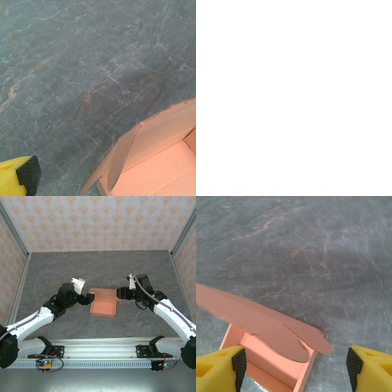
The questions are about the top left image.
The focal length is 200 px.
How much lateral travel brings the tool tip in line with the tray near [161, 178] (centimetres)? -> 5.4 centimetres to the right, roughly.
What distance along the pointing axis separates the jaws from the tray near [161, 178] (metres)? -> Roughly 0.117 metres ahead of the tips.
